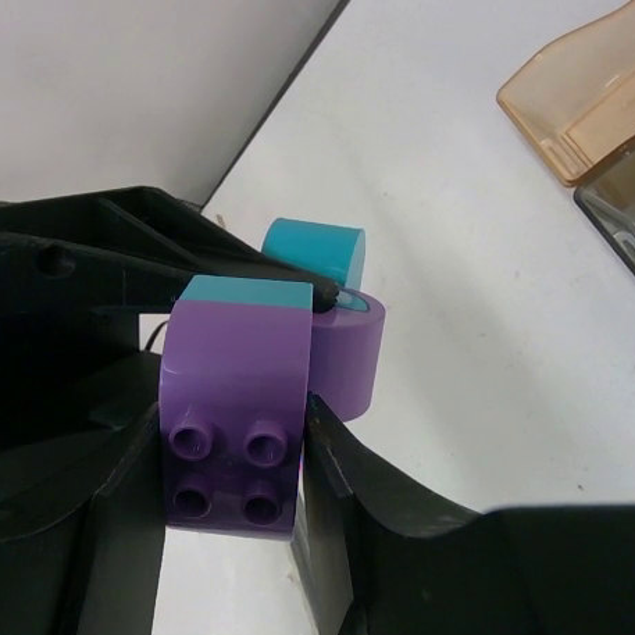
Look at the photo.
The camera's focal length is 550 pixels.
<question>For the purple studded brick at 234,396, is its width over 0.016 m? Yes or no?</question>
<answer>yes</answer>
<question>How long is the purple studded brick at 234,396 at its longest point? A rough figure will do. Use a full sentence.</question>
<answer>The maximum extent of the purple studded brick at 234,396 is roughly 0.06 m.</answer>
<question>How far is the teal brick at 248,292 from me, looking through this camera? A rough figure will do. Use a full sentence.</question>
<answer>In camera coordinates, the teal brick at 248,292 has a depth of 0.13 m.</answer>
